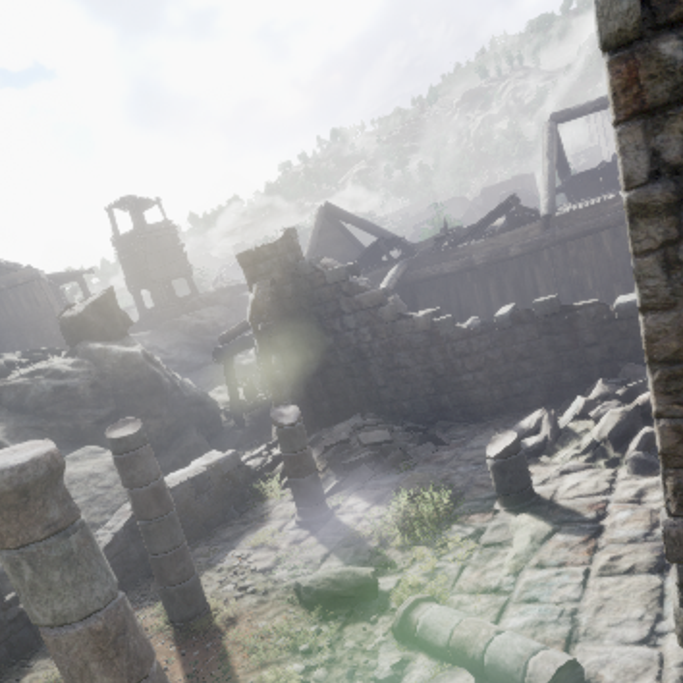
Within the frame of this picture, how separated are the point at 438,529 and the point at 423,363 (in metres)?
6.57

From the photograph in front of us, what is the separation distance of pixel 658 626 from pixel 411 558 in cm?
359

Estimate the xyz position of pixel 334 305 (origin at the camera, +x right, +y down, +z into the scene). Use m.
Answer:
(-0.24, -0.79, 16.24)

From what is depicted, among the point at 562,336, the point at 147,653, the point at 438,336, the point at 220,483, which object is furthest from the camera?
the point at 438,336

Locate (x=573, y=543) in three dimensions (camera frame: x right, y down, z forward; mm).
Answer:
(3086, 2746, 8217)

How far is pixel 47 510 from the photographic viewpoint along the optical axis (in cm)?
305

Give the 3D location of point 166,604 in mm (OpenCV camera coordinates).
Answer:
(-2523, 3801, 8240)

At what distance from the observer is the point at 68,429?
1850 centimetres

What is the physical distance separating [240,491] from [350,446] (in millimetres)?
2712

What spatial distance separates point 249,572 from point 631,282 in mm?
14465

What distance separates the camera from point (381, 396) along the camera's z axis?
16246 millimetres

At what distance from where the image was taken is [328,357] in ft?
54.5

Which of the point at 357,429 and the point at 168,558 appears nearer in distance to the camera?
the point at 168,558

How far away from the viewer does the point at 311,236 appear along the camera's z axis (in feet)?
86.3

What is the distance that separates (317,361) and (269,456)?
3.11 m

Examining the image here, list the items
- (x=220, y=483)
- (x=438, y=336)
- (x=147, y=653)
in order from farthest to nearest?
(x=438, y=336) → (x=220, y=483) → (x=147, y=653)

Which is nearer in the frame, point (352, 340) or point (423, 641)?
point (423, 641)

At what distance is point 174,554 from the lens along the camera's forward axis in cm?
819

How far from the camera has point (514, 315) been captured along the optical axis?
47.2 feet

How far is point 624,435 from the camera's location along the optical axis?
10.5 metres

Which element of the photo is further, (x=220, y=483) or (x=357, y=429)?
(x=357, y=429)

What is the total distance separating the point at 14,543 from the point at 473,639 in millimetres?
4856

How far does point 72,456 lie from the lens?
15.1 meters
